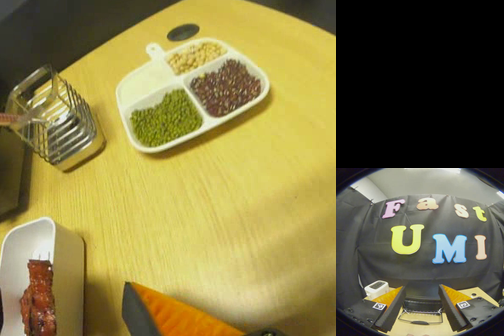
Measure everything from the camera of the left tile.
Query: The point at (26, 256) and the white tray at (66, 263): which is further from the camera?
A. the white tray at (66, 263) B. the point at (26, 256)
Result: B
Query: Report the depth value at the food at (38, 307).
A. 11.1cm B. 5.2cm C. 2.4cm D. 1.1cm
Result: A
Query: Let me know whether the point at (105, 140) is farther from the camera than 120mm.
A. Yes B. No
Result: A
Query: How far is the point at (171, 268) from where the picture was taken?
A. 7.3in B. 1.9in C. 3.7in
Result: A
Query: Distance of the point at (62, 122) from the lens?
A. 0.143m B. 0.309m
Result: B
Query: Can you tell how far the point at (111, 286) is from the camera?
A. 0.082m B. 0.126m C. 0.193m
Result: C
